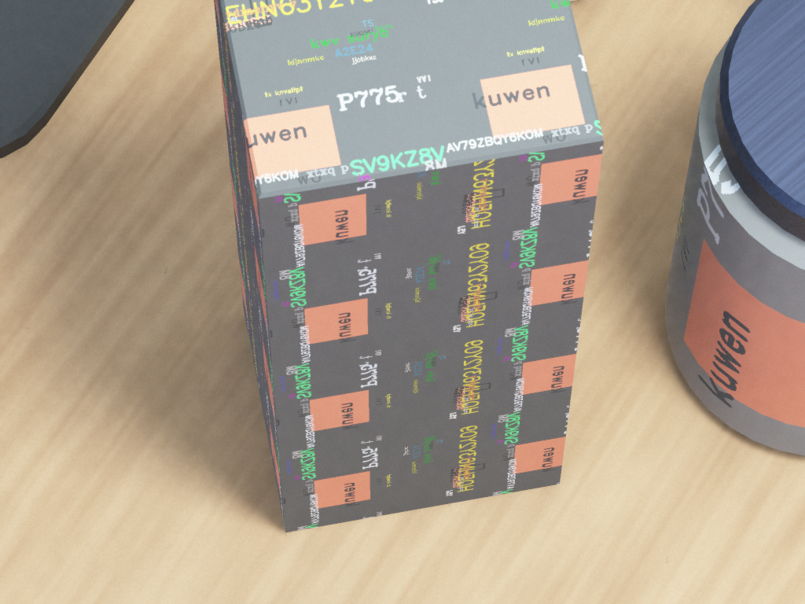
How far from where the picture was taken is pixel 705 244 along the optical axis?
82.1 cm

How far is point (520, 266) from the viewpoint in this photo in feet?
2.47

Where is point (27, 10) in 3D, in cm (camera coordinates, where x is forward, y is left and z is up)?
(93.5, 10.8, 8.3)

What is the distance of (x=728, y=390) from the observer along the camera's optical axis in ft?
2.85

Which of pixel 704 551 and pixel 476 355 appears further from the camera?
pixel 704 551

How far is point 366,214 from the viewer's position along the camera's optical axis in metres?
0.71

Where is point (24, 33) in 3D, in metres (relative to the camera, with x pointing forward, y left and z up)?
(0.932, 0.108, 0.077)

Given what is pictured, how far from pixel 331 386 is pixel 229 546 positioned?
99 mm

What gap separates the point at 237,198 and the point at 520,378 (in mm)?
84

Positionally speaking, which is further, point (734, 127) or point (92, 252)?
point (92, 252)

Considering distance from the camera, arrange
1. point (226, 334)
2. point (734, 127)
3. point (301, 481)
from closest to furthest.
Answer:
1. point (734, 127)
2. point (301, 481)
3. point (226, 334)

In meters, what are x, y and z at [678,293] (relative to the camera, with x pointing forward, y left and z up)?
(0.868, -0.073, 0.002)

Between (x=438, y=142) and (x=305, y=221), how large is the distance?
35 millimetres

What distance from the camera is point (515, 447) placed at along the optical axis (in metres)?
0.85

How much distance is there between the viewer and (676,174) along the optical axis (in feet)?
3.04

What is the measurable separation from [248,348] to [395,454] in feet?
0.25

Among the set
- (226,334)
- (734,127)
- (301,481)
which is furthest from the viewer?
(226,334)

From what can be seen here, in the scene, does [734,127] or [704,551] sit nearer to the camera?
[734,127]

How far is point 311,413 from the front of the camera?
2.650 ft

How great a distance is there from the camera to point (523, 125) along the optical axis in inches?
27.70

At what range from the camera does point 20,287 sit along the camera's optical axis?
2.985ft

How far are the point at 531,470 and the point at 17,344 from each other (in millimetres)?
148

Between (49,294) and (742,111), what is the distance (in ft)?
0.74
